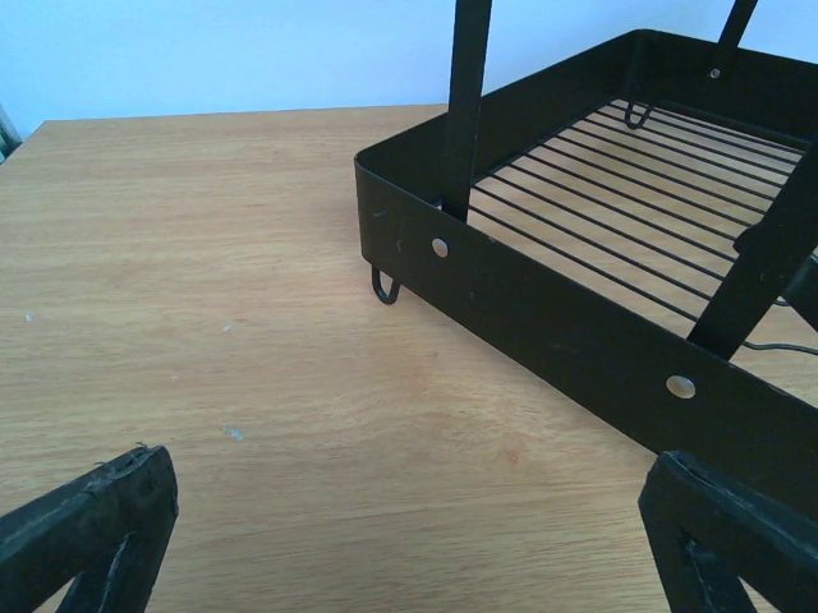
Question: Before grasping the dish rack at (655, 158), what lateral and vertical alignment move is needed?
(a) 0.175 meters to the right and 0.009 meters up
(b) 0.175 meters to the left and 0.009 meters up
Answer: a

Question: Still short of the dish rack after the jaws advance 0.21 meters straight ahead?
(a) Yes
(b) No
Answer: a

